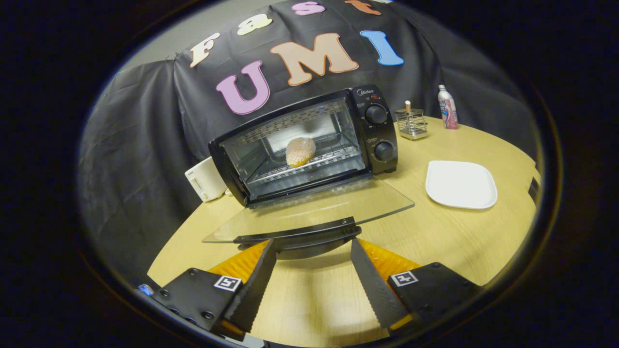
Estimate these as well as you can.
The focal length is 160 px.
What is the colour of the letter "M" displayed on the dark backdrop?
The letter "M" is orange.
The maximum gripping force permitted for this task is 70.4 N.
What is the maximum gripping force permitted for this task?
The maximum gripping force permitted for this task is 70.4 N.
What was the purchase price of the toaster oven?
The purchase price of the toaster oven cannot be determined from the photograph.
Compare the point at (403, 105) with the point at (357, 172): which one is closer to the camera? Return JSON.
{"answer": "point at (357, 172)"}
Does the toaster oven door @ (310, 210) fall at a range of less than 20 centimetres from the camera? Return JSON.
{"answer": false}
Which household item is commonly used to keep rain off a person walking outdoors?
An umbrella is commonly used to keep rain off a person walking outdoors.
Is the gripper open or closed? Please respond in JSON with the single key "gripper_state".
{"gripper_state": "open"}
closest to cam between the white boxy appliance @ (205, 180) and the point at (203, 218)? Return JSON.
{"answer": "point at (203, 218)"}
